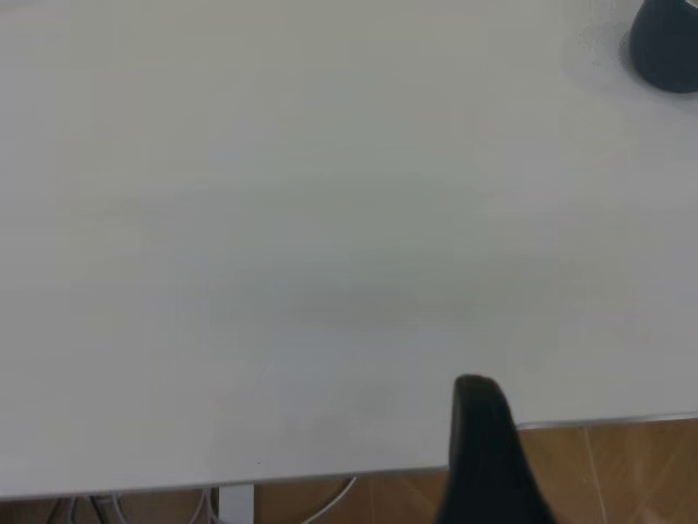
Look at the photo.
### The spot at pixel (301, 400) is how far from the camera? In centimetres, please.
46 cm.

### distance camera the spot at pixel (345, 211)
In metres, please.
0.53 m.

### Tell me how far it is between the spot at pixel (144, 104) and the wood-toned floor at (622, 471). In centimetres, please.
126 cm.

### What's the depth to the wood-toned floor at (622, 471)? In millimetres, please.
1419 mm.

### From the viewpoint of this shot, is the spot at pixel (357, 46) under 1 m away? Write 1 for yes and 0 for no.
1

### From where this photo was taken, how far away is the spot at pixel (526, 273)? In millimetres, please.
507 mm.

